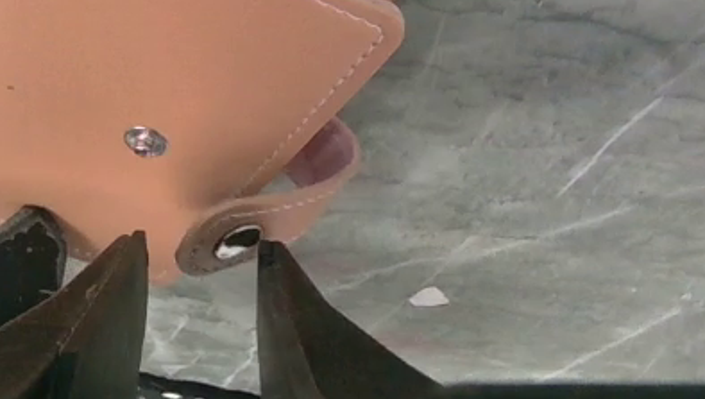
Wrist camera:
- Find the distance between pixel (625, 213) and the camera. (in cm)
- ~17.8 centimetres
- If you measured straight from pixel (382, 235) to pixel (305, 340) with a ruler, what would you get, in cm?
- ~10.0 centimetres
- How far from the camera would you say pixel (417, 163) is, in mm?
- ~172 millimetres
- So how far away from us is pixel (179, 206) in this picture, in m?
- ~0.158 metres
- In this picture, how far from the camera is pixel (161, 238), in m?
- ~0.167 metres
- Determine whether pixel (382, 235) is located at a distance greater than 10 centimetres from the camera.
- yes
